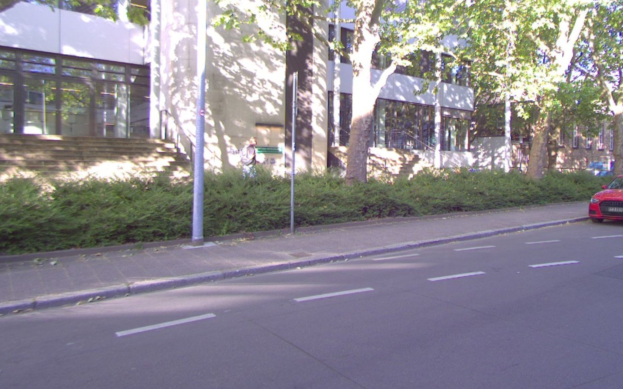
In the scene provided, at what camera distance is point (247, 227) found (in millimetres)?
9150

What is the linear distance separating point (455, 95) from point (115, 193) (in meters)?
28.0

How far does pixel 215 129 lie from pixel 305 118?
13.1 feet

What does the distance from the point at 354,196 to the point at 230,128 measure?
804 cm

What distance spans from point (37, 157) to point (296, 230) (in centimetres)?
864

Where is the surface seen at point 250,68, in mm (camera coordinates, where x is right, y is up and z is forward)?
(-2325, 4720, 17589)

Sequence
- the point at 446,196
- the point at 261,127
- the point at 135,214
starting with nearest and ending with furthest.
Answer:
the point at 135,214, the point at 446,196, the point at 261,127

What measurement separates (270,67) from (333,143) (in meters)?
4.83

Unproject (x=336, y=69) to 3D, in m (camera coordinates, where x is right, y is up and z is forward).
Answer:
(1.22, 5.71, 21.09)

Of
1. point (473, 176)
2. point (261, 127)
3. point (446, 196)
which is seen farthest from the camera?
point (261, 127)

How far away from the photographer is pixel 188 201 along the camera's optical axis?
8.92 meters

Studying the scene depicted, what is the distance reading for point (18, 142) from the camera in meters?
13.8

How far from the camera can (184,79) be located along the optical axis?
55.1 feet

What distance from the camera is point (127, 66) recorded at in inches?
936

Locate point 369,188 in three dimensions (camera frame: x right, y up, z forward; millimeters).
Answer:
(1466, 138, 11342)

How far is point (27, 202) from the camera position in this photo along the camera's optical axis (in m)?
7.47

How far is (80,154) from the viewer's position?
14156mm

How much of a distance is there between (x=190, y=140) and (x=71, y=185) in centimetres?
856

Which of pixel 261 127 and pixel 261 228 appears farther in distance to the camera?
pixel 261 127

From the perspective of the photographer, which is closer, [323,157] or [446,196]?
[446,196]

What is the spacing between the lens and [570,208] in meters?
14.4

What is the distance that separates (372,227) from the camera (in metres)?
10.2

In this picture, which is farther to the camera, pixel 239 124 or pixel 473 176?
pixel 239 124
